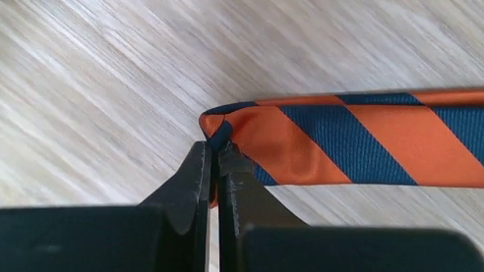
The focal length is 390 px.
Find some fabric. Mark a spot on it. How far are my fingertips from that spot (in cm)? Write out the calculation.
Where the fingertips would meet: pixel (216, 150), depth ≈ 14.9 cm
Fabric: pixel (472, 137), depth ≈ 15.1 cm
Ahead = object depth - fingertip depth = 15.1 - 14.9 = 0.2 cm
Right of the fingertips ≈ 10.2 cm
Down from the fingertips ≈ -0.4 cm
Distance = √(ahead² + right² + down²) = √(0.2² + 10.2² + (-0.4)²) = 10.2 cm
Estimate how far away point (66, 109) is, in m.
0.18
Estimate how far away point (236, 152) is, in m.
0.13
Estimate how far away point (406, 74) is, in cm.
15.5
